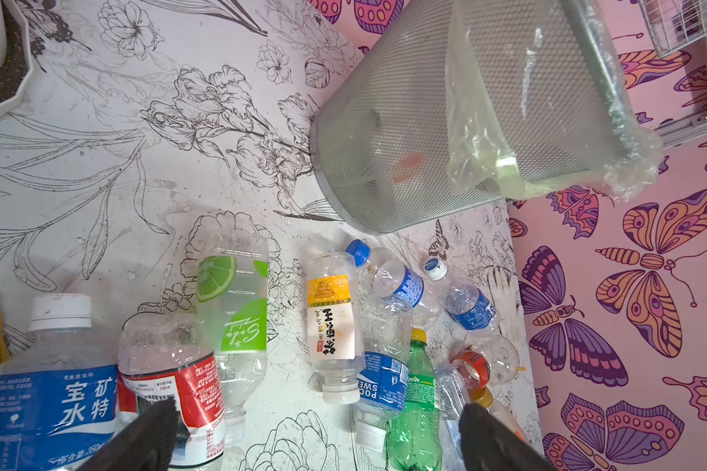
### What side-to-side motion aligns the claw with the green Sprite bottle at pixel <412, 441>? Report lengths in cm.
The lateral offset of the green Sprite bottle at pixel <412, 441> from the gripper fingertips is 10.9 centimeters to the right.

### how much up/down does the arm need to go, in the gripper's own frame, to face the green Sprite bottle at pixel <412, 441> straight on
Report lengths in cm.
According to the wrist camera, the green Sprite bottle at pixel <412, 441> sits relative to the claw's center line at 24.9 centimeters down.

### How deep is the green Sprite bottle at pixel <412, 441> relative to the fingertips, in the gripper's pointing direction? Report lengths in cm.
The forward offset of the green Sprite bottle at pixel <412, 441> from the gripper's fingertips along the gripper's pointing direction is 14.8 centimeters.

